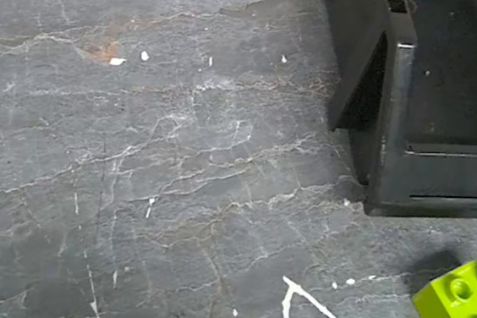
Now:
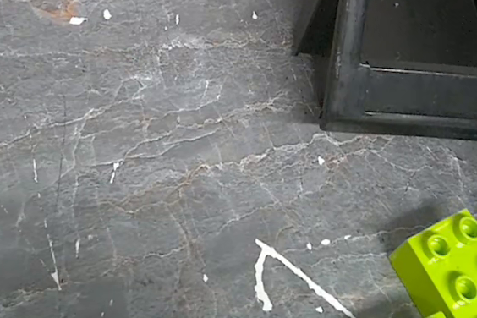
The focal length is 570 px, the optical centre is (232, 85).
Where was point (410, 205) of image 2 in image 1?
[433, 248]
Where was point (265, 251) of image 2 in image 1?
[292, 288]
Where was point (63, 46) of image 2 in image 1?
[104, 86]
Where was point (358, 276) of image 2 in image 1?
[382, 317]
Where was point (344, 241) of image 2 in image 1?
[369, 281]
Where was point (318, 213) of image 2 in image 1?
[343, 253]
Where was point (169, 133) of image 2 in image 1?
[202, 171]
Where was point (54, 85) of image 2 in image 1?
[95, 123]
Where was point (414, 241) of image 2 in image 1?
[437, 284]
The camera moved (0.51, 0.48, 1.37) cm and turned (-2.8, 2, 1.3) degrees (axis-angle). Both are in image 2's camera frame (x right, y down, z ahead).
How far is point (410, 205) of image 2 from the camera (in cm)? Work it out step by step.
Match in image 1: (433, 248)
Lens distortion: small, but non-square pixels can throw off triangulation
Depth by eye ≈ 24.5 cm
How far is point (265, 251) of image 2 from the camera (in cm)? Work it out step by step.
Match in image 1: (292, 288)
Lens distortion: small, but non-square pixels can throw off triangulation
Depth by eye ≈ 22.2 cm
